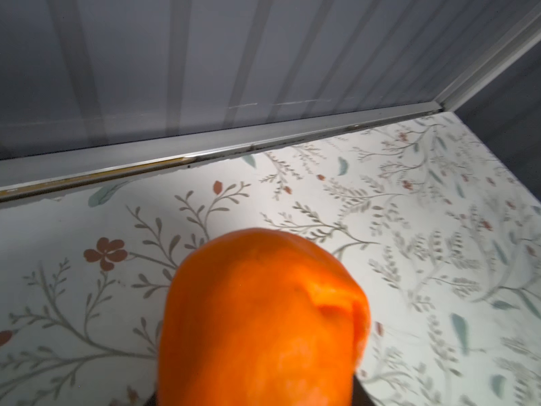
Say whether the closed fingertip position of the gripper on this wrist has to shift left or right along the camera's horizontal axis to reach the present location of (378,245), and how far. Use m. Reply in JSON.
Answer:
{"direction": "right", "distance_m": 0.103}

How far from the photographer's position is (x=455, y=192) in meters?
0.319

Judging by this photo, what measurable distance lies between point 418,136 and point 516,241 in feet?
0.581

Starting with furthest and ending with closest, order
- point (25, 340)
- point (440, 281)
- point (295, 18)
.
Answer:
point (440, 281)
point (295, 18)
point (25, 340)

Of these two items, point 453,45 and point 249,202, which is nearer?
point 249,202

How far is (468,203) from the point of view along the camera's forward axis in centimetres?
31.8

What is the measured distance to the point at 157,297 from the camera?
0.399ft

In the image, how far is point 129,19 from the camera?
4.72 inches

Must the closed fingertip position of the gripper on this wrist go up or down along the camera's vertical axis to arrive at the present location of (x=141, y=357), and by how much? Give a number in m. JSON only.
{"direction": "down", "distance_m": 0.020}

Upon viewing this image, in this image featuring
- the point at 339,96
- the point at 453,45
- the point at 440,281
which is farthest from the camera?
the point at 453,45

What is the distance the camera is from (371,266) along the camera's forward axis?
0.645 ft

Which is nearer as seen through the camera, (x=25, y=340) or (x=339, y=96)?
(x=25, y=340)

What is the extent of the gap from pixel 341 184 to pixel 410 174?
12.2 centimetres

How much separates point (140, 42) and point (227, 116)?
0.097 metres

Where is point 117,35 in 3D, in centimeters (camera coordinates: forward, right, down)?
(12.3, -8.6, -8.8)

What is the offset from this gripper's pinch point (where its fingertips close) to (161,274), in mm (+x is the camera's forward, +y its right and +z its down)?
(33, -56, -12)

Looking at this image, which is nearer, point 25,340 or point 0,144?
point 25,340

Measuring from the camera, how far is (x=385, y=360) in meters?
0.162

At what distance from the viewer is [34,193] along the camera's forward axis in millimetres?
135

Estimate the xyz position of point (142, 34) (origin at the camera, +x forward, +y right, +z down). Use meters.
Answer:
(0.129, -0.075, -0.093)

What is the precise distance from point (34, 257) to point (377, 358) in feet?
0.692

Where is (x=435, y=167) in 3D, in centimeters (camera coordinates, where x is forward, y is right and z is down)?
(32.9, 22.6, -4.5)

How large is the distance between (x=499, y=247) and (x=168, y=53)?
1.320 feet

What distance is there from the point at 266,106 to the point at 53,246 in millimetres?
205

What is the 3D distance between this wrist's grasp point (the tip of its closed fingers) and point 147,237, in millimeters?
85

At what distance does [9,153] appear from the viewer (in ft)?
0.454

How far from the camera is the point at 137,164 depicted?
0.172 metres
